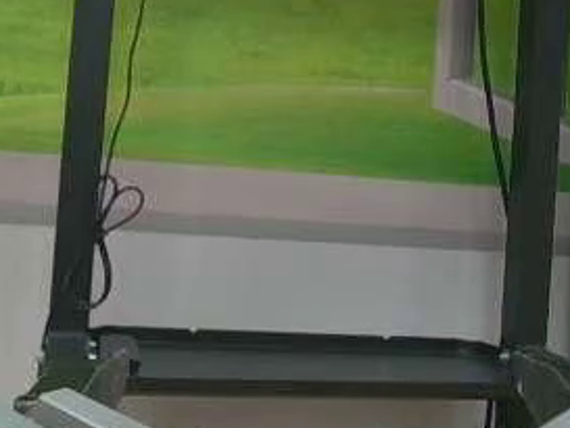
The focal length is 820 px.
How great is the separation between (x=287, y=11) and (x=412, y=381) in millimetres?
492

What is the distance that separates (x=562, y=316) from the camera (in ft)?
3.54

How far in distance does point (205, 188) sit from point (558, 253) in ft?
1.55

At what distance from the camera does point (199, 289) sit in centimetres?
99.5

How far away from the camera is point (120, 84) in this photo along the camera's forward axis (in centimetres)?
96.6

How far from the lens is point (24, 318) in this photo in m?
0.96

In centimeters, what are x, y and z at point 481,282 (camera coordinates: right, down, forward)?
(25.5, 8.9, 106.6)

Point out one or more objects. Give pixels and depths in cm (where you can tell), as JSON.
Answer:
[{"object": "black stand", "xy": [95, 92], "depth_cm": 82.3}, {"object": "small shelf", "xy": [293, 360]}]

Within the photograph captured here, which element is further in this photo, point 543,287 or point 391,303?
point 391,303

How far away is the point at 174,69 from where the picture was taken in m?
0.98

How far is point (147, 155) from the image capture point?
0.98m

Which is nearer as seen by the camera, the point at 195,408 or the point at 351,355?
the point at 351,355

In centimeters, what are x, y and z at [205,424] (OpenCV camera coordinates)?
(-9.5, 25.2, 98.8)

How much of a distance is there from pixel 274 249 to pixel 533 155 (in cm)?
32.7

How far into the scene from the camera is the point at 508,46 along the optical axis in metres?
1.05

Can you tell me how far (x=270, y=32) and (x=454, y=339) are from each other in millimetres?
440

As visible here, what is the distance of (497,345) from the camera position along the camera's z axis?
3.518 ft

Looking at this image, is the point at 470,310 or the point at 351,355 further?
the point at 470,310
